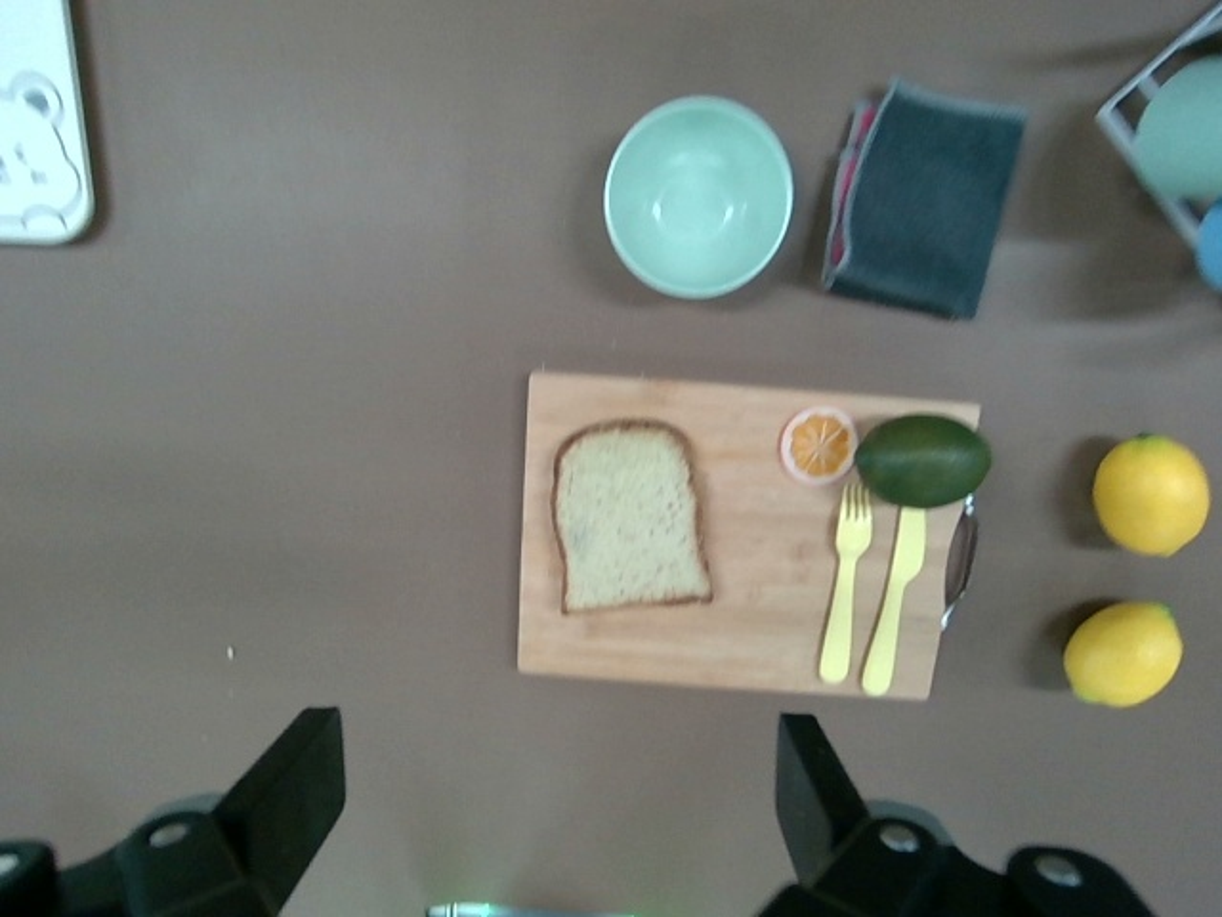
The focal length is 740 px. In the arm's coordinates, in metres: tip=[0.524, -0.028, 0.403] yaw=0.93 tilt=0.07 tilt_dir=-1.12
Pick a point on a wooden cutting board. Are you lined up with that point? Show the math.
Wooden cutting board: at (770, 526)
Spot straight below the gripper: (613, 447)
Offset right in the image ≈ 0.118 m
Offset up in the image ≈ -0.063 m
Image right, in the arm's axes = (cos(yaw), sin(yaw)) = (cos(0.93), sin(0.93)) = (0.598, 0.802)
Image up, in the arm's axes = (-sin(yaw), cos(yaw)) = (-0.802, 0.598)
Move = offset right * image right + offset up * image up = 0.118 * (0.598, 0.802) + (-0.063) * (-0.802, 0.598) = (0.121, 0.057) m
Target = tip + move = (0.524, -0.028) + (0.121, 0.057) = (0.645, 0.029) m
Distance to move = sqrt(0.121^2 + 0.057^2) = 0.134 m
Lined up (within 0.02 m)? 0.134 >= 0.02, so no
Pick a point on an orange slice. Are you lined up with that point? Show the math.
Orange slice: at (821, 438)
Spot straight below the gripper: (613, 447)
Offset right in the image ≈ 0.152 m
Offset up in the image ≈ 0.005 m
Image right, in the arm's axes = (cos(yaw), sin(yaw)) = (cos(0.93), sin(0.93)) = (0.598, 0.802)
Image up, in the arm's axes = (-sin(yaw), cos(yaw)) = (-0.802, 0.598)
Move = offset right * image right + offset up * image up = 0.152 * (0.598, 0.802) + 0.005 * (-0.802, 0.598) = (0.087, 0.125) m
Target = tip + move = (0.524, -0.028) + (0.087, 0.125) = (0.611, 0.097) m
Distance to move = sqrt(0.087^2 + 0.125^2) = 0.152 m
Lined up (within 0.02 m)? 0.152 >= 0.02, so no
